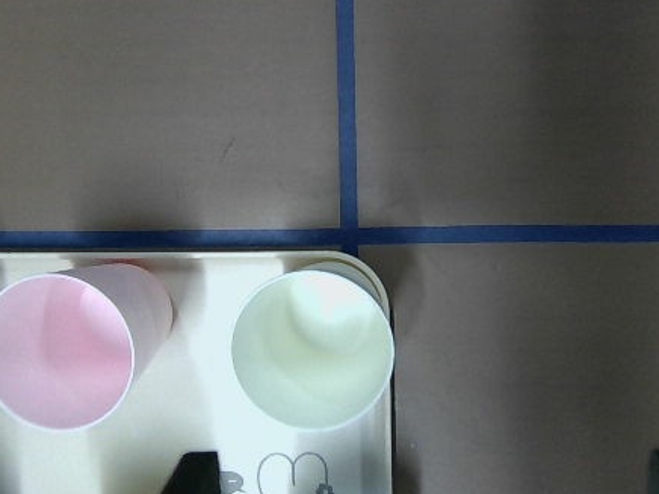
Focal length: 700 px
- the pale green cup at pixel (310, 351) z distance from camera (cm): 41.1
- the surface at (357, 162) z distance from camera (cm): 39.5
- depth at the surface at (136, 449) (cm): 43.4
- the pale green cup at pixel (310, 351) / the surface at (136, 449) distance (cm): 12.2
- the surface at (472, 127) depth estimate (cm): 38.5
- the surface at (443, 420) depth value (cm): 41.2
